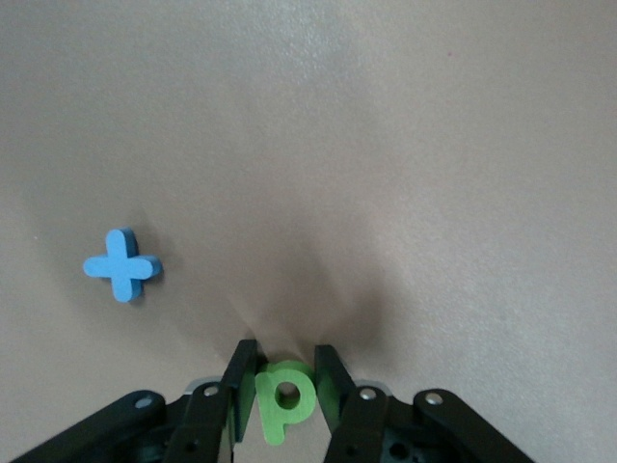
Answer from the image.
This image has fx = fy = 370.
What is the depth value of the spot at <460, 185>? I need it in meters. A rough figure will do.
0.14

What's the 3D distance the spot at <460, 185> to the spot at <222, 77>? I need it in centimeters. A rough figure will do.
10

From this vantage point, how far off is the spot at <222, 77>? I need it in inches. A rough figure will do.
6

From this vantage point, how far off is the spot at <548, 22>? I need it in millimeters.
132

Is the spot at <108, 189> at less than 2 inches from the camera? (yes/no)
no

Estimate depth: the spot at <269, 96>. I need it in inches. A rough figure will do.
6

